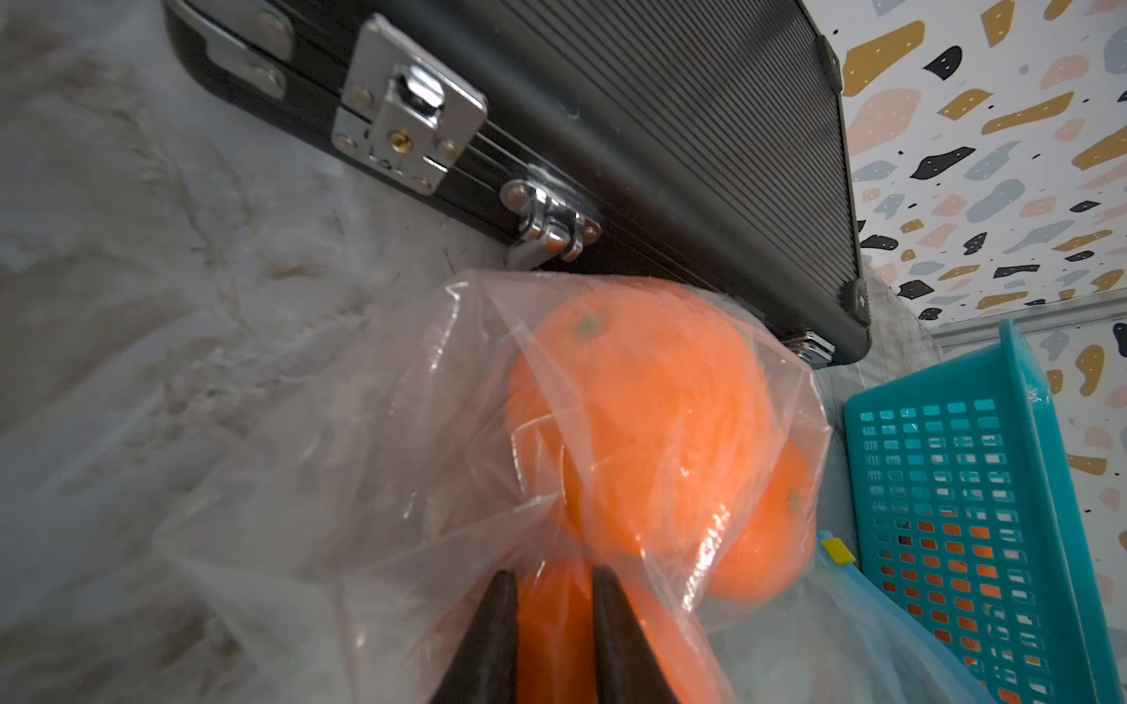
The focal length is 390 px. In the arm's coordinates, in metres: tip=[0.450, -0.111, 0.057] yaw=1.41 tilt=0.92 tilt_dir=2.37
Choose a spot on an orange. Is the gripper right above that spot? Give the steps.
Orange: pixel (640, 409)
Spot straight below the gripper: (478, 559)
Offset right in the image ≈ 0.006 m
Offset up in the image ≈ 0.038 m
Image right, in the arm's axes = (cos(yaw), sin(yaw)) = (cos(1.41), sin(1.41)) = (0.160, 0.987)
Image up, in the arm's axes = (-sin(yaw), cos(yaw)) = (-0.987, 0.160)
Move = offset right × image right + offset up × image up = 0.006 × (0.160, 0.987) + 0.038 × (-0.987, 0.160) = (-0.037, 0.012) m
Target = tip + move = (0.450, -0.111) + (-0.037, 0.012) = (0.413, -0.099) m
Length of the move = √((-0.037)² + 0.012²) = 0.039 m
Lined up (within 0.02 m)? 0.039 ≥ 0.02, so no
